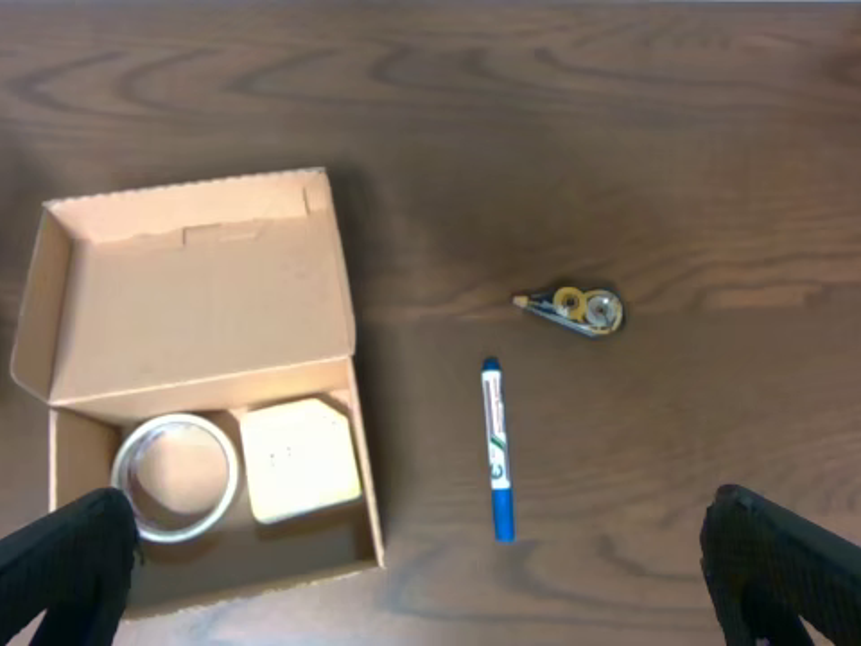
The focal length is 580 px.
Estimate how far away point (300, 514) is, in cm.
44.3
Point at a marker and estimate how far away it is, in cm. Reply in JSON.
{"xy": [494, 377], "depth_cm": 47.2}
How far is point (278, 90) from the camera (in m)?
0.56
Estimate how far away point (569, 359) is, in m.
0.50
